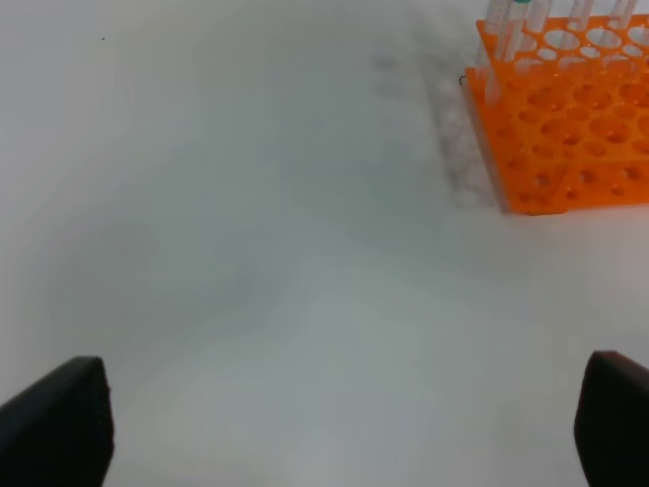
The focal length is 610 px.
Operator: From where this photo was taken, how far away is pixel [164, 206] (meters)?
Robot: 0.419m.
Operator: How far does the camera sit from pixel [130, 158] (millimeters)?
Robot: 447mm or so.
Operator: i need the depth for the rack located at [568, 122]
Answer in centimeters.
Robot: 38.7cm from the camera.
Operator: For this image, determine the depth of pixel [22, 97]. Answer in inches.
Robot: About 19.1in from the camera.
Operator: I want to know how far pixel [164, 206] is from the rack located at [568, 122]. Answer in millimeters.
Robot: Straight line: 268mm.
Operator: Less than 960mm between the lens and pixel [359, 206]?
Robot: Yes
